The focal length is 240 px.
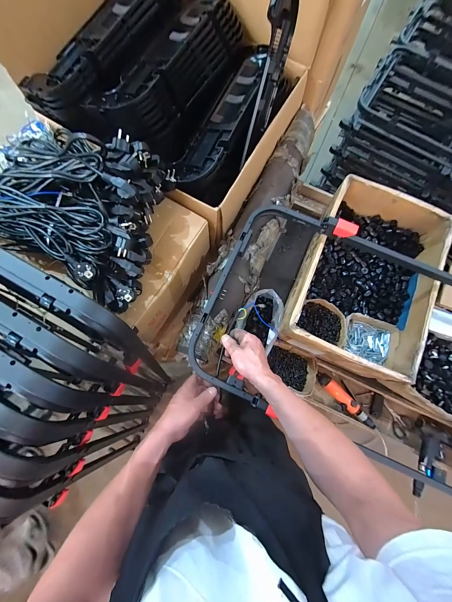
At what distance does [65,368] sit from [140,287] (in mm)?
217

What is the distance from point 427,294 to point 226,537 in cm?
76.1

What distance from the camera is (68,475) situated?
1.702 ft

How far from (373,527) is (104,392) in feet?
1.74

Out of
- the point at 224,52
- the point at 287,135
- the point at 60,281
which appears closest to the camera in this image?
the point at 60,281

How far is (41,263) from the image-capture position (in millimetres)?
583

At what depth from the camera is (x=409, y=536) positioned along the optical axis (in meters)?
0.25

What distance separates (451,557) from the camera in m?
0.23

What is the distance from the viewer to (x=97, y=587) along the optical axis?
32.3 cm

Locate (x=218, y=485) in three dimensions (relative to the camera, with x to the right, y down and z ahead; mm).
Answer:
(-11, 260, 344)

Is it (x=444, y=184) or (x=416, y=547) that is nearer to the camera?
(x=416, y=547)

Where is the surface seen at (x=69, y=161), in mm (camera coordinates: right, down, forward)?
(-320, -286, 504)

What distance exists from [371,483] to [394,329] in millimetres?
531

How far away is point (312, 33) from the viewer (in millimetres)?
643

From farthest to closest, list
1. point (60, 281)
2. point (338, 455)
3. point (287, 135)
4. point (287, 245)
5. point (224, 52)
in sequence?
point (287, 245)
point (287, 135)
point (224, 52)
point (60, 281)
point (338, 455)

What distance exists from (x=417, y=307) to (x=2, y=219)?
3.453 ft

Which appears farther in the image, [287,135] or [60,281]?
[287,135]

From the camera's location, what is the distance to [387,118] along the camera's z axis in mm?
1172

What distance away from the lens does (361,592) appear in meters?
0.20

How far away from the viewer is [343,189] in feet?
2.37

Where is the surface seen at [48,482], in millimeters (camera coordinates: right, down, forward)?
(-353, 361, 486)

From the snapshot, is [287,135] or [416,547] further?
[287,135]

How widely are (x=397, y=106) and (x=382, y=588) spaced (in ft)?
7.05
